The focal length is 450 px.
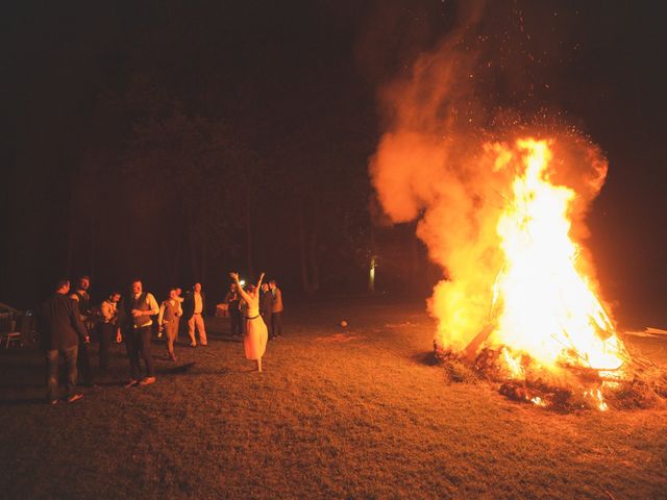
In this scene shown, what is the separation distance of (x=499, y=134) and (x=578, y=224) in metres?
24.9

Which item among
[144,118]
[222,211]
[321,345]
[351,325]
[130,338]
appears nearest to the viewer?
[130,338]

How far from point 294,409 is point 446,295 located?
6.93 metres

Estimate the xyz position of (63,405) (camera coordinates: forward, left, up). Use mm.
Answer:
(7762, 4671, -2691)

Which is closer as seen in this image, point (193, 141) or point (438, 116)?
point (438, 116)

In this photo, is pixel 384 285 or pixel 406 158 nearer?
pixel 406 158

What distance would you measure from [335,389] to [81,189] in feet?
83.2

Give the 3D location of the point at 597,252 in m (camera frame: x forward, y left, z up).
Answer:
(35.97, -21.15, -0.21)

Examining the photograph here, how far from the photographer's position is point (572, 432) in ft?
21.5

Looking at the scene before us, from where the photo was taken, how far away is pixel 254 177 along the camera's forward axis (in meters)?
24.8

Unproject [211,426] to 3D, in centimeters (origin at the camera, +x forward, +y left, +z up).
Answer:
(683, 186, -269)

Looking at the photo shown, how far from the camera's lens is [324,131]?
25219 millimetres

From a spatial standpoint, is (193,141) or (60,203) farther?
(60,203)

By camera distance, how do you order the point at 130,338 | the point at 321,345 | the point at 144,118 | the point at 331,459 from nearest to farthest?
1. the point at 331,459
2. the point at 130,338
3. the point at 321,345
4. the point at 144,118

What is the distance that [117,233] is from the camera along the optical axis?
32.7 m

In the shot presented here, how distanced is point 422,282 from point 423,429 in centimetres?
2662

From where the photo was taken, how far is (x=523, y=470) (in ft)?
17.8

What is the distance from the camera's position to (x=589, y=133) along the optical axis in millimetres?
24812

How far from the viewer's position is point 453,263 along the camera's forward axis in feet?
44.7

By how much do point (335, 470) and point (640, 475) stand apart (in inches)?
142

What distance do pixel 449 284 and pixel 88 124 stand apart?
21770 mm

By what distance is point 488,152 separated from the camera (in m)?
12.0

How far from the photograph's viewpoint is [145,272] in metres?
33.7
